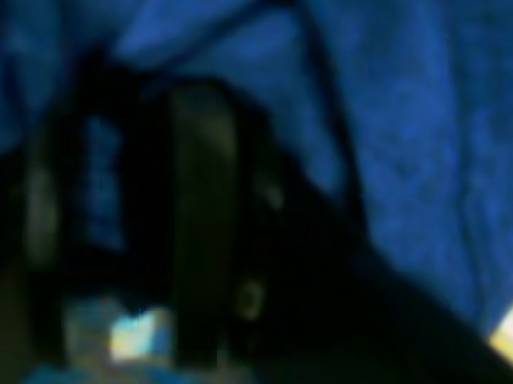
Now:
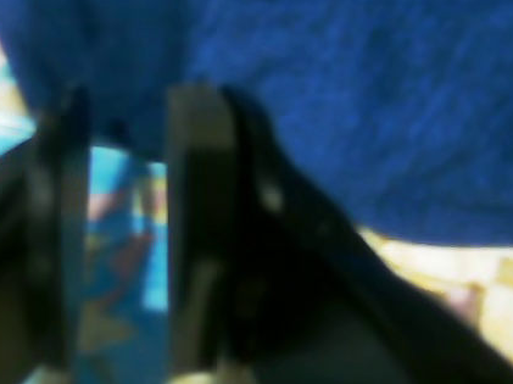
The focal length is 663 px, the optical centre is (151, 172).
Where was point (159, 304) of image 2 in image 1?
hidden
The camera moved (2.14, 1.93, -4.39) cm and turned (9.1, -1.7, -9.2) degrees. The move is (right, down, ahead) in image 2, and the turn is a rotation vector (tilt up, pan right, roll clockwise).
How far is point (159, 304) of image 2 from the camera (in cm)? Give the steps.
In image 1: hidden, so can't triangulate
Depth ~ 16.3 cm
